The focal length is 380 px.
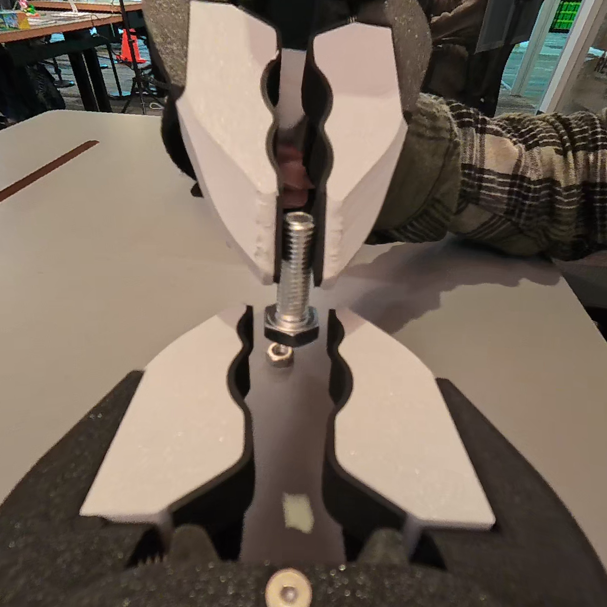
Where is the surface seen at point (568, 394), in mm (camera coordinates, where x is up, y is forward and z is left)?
(-60, 240, -169)

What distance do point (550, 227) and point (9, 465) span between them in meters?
0.43

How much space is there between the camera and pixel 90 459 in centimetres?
6.7

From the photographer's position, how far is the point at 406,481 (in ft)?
0.22

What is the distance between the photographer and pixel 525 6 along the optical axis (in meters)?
1.50

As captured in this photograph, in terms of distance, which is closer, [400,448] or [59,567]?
[59,567]

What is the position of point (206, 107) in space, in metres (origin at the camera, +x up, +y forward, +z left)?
(0.052, 0.106, 0.026)

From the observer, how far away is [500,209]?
32.8 centimetres

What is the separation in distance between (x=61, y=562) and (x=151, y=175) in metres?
0.52

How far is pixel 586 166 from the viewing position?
1.052 feet

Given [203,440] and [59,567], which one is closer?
[59,567]

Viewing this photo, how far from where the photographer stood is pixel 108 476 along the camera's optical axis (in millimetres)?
64

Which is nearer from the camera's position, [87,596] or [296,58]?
[87,596]

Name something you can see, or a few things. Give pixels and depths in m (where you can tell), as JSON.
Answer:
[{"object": "smaller nut", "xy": [278, 356]}, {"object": "small screen", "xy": [567, 15]}, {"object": "bolt", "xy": [296, 267], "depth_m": 0.105}]

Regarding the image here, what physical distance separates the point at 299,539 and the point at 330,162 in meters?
0.16

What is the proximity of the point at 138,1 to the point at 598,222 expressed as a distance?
3.63m

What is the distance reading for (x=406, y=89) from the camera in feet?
0.41

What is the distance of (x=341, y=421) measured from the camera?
7.9cm
